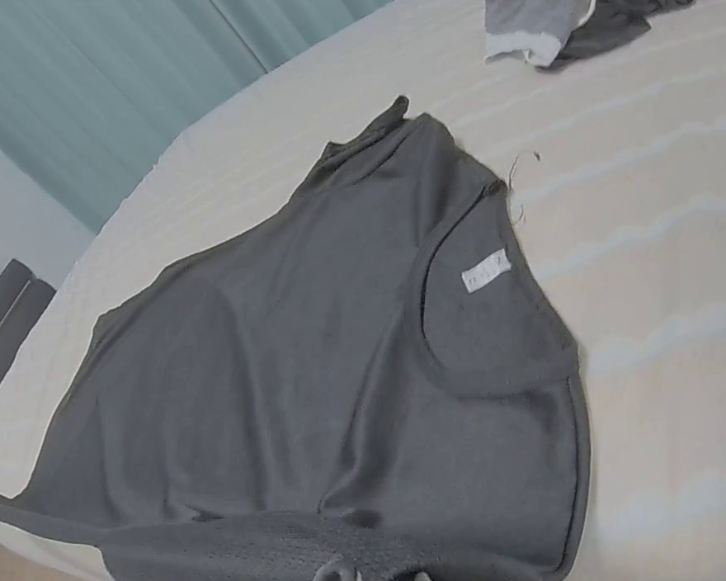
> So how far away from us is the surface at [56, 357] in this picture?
roughly 0.674 meters
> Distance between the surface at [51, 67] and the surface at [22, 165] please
roughly 0.741 meters
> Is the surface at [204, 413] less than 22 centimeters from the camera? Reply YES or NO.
NO
